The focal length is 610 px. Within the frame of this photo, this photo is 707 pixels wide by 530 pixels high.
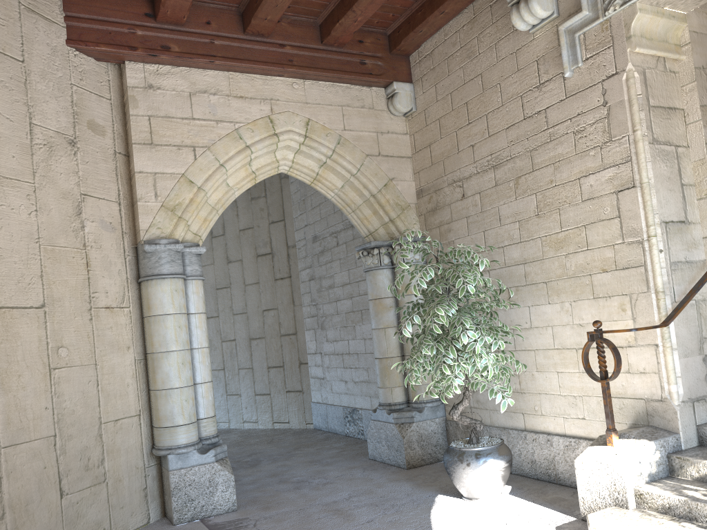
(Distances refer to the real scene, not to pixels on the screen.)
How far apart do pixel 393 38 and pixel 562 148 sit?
6.01ft

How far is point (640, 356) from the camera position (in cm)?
316

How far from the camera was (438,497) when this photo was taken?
3.72 metres

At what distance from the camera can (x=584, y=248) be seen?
343cm

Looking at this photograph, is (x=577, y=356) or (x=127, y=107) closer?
(x=577, y=356)

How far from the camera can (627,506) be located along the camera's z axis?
2.80 meters

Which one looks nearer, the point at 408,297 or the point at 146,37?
the point at 146,37

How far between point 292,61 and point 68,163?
1710 millimetres

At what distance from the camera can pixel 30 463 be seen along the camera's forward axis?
3.07 meters

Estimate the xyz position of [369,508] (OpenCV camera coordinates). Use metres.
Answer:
(0.09, 1.28, 3.63)

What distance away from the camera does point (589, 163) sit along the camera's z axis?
11.0ft

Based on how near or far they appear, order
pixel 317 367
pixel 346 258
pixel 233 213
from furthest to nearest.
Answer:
pixel 233 213
pixel 317 367
pixel 346 258

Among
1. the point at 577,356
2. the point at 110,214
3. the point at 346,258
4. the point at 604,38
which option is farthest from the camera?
the point at 346,258

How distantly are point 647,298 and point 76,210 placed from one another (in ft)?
10.4

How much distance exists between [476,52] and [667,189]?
1.66 meters

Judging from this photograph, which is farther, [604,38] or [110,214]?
[110,214]

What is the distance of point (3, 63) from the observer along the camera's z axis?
3.21 meters

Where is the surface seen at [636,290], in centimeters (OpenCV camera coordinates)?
(146, -2, 316)

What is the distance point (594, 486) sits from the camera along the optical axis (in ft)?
9.71

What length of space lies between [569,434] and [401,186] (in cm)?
224

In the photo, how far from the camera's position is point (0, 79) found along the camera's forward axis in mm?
3187

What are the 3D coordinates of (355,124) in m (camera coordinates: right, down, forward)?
(0.02, -1.29, 4.67)

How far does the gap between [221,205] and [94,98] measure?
1033 millimetres
